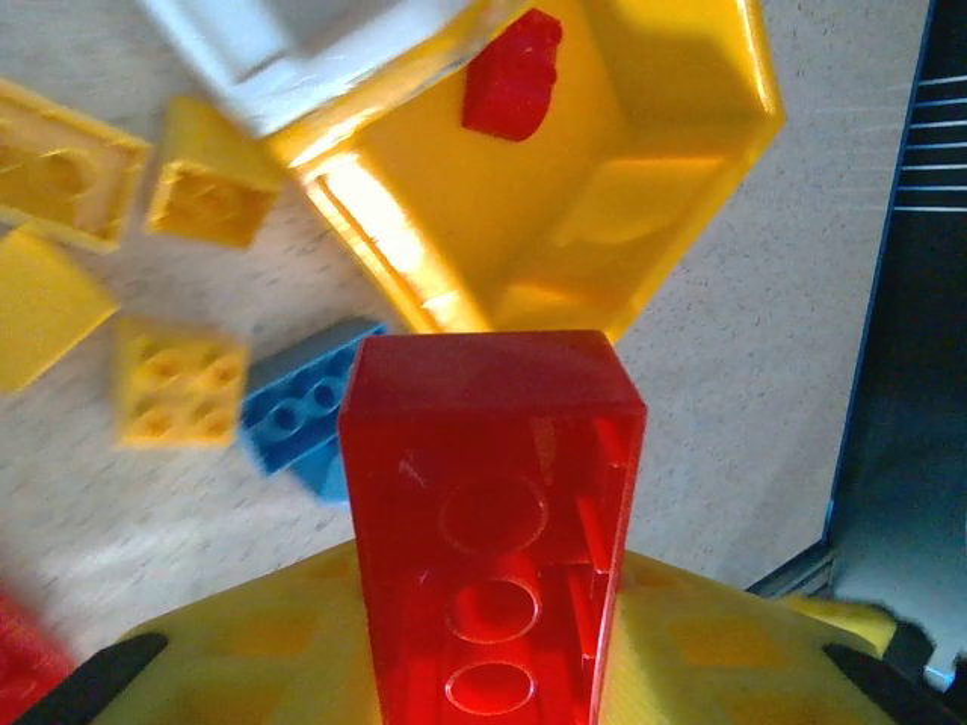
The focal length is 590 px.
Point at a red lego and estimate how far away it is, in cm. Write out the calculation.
Position in the image: (491, 446)
Edges: (355, 527), (626, 527)
Size in pixels = 626 - 355 = 271 px
Actual size: about 3.3 cm
Distance = focal length * actual size / size in pixels = 590 * 3.3 / 271 = 7.2 cm
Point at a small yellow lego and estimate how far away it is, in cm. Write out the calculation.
Position in the image: (179, 384)
Edges: (173, 446), (184, 326)
Size in pixels = sqrt((184 - 173)^2 + (446 - 326)^2) = 121 px
Actual size: about 3.5 cm
Distance = focal length * actual size / size in pixels = 590 * 3.5 / 121 = 17.1 cm
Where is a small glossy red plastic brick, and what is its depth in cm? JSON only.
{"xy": [511, 76], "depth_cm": 23.3}
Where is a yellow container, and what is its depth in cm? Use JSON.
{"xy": [555, 230], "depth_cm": 27.6}
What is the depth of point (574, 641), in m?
0.081
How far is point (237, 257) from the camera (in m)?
0.206
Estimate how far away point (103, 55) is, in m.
0.171
